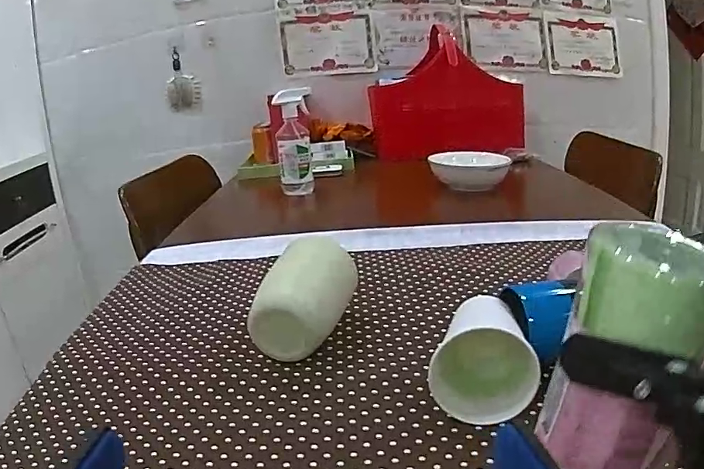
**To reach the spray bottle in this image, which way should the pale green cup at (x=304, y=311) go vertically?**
Up.

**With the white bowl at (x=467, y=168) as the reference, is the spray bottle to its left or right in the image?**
Left.

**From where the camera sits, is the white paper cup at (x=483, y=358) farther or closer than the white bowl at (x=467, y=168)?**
Closer.

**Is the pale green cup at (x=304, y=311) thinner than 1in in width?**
No.

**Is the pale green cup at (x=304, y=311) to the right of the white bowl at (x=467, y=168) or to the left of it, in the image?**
Left.

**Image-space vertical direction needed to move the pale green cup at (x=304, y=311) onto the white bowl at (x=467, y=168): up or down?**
Up.

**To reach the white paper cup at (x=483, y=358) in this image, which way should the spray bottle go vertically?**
Down.

